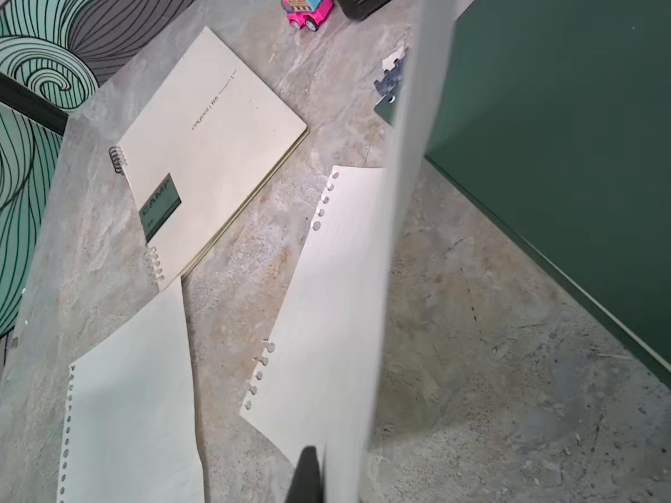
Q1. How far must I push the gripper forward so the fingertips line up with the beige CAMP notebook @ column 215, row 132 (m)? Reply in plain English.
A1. The approach-axis offset between the TCP and the beige CAMP notebook @ column 215, row 132 is 0.328 metres.

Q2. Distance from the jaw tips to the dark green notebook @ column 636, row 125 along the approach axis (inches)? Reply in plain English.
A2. The forward distance from the fingertips along the approach axis to the dark green notebook @ column 636, row 125 is 5.0 inches.

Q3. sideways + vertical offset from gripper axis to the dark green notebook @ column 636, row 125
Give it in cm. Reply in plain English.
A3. In the gripper frame, pointing the fingers straight at the dark green notebook @ column 636, row 125 calls for a shift of 15.3 centimetres to the right and 5.9 centimetres up.

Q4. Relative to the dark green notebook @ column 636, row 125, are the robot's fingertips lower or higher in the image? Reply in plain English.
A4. The robot's fingertips are lower in the image.

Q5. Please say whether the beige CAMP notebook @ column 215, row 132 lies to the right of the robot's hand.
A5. no

